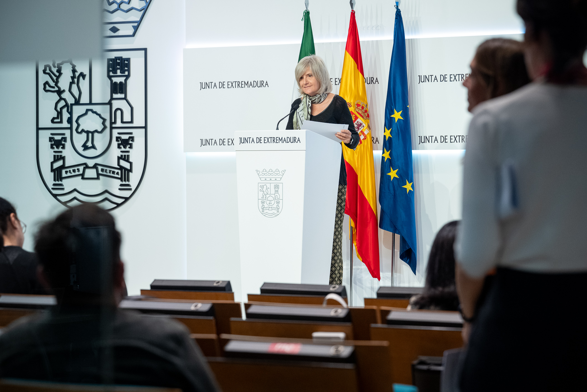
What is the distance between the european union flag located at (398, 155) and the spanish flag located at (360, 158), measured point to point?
0.22 m
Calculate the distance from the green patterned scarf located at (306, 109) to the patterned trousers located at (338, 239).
0.76 m
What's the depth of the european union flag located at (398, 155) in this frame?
4.61 m
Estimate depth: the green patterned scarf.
4.53 m
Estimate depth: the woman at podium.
4.51 m
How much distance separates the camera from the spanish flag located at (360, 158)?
4.61 m
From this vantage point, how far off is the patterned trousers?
4.46 m
